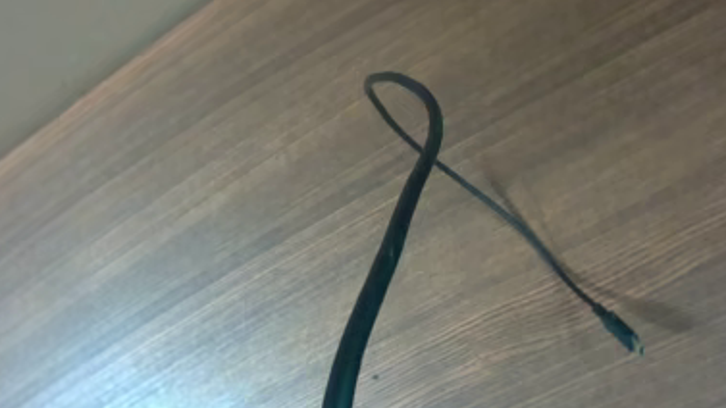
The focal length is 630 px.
Estimate the camera's range to point x=717, y=403. No need to be exact. Tell me briefly.
Answer:
From the lens, point x=717, y=403 is about 359mm away.
Any idea how far point x=663, y=258 is from point x=463, y=149? No need to be exact. Tell me briefly.
Answer:
The straight-line distance between point x=663, y=258 and point x=463, y=149 is 144mm.
What's the distance from my viewpoint to point x=62, y=95? No need to be exact. Tell me briefly.
Answer:
Looking through the camera, point x=62, y=95 is about 570mm away.
